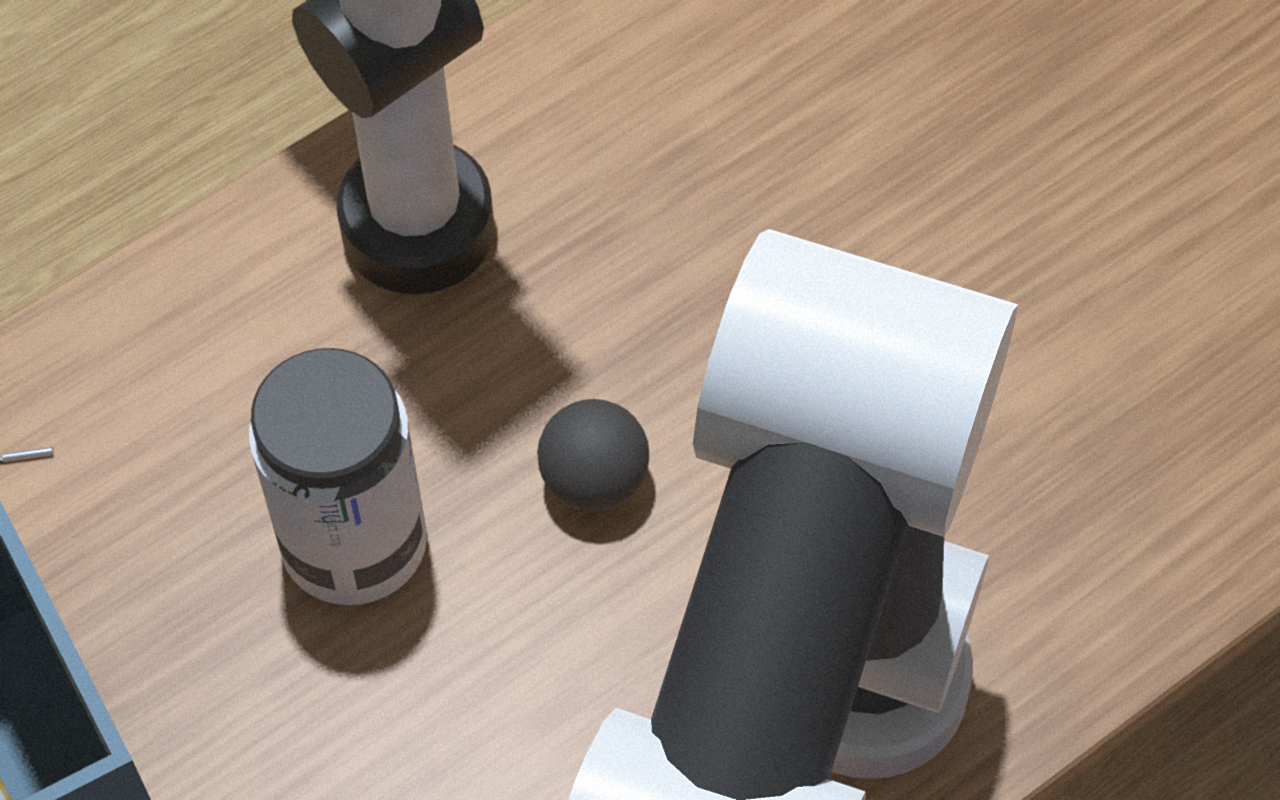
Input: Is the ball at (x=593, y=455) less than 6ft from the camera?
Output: Yes
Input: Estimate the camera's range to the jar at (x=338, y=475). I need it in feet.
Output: About 4.2ft
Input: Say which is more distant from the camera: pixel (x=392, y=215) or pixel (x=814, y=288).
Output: Pixel (x=392, y=215)
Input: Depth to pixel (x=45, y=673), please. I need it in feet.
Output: About 4.5ft
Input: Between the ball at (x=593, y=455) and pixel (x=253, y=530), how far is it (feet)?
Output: About 0.6ft
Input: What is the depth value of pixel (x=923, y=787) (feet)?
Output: About 4.4ft
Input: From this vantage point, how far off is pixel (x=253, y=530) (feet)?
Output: About 4.7ft
